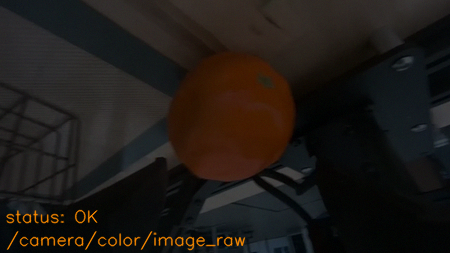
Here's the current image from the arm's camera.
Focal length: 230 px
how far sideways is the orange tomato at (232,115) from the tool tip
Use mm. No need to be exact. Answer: left: 7
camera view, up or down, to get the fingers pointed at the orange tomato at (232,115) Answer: up
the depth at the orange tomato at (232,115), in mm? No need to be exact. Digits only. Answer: 98
